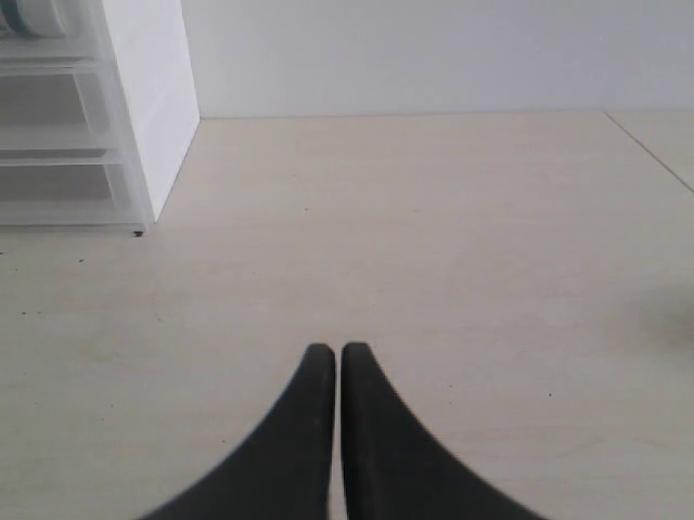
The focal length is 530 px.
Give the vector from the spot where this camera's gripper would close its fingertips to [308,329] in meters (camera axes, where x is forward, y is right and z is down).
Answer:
(0.252, -0.025, 0.033)

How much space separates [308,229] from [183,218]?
11.6 cm

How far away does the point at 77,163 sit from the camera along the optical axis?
0.431 metres

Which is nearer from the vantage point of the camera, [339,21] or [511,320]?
[511,320]

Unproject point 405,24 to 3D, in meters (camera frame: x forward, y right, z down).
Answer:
(0.604, 0.067, -0.239)

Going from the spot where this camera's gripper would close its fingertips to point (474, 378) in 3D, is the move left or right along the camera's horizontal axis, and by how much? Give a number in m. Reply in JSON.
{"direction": "right", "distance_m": 0.082}

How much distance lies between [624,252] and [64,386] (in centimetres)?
42.3

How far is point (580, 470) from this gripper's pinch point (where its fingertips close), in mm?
228

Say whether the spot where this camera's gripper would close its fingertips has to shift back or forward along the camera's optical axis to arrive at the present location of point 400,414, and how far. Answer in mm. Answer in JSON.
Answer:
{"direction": "back", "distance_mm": 33}

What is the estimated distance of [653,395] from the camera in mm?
326

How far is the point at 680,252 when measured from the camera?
442 millimetres

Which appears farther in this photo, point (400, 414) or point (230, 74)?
point (230, 74)

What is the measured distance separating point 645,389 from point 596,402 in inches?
1.35

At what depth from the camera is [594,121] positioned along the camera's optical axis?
0.654 m

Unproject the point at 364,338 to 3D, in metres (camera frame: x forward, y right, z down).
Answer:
(0.365, 0.013, 0.070)

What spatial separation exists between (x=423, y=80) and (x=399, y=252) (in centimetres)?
28.8

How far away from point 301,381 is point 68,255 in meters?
0.411

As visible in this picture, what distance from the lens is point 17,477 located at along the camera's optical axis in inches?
11.23

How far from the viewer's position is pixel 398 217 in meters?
0.488

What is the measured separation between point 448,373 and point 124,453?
19.5cm

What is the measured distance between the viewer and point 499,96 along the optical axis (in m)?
0.659

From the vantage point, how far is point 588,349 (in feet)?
1.171

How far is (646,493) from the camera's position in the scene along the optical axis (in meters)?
0.276

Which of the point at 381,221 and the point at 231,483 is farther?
the point at 381,221

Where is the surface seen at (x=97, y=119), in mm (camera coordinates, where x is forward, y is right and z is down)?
(413, -190, -90)

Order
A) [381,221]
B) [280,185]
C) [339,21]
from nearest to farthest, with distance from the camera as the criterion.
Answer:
[381,221] → [280,185] → [339,21]

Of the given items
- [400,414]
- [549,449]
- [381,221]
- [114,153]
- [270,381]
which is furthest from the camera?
[381,221]
